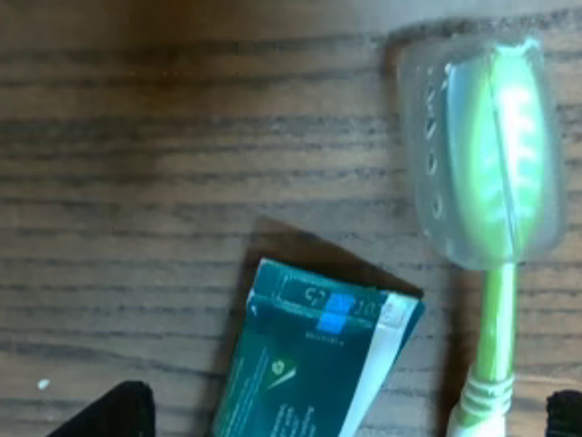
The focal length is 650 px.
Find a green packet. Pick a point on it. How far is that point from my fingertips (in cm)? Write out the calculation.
Where the fingertips would meet: pixel (350, 413), depth ≈ 9.5 cm
Green packet: pixel (328, 328), depth ≈ 11.8 cm
Forward = object depth - fingertip depth = 11.8 - 9.5 = 2.3 cm
Right of the fingertips ≈ -0.4 cm
Down from the fingertips ≈ -0.7 cm
Total distance = √(forward² + right² + down²) = √(2.3² + (-0.4)² + (-0.7)²) = 2.4 cm
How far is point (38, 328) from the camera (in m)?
0.122
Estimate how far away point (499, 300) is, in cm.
11.8
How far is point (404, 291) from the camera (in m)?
0.127
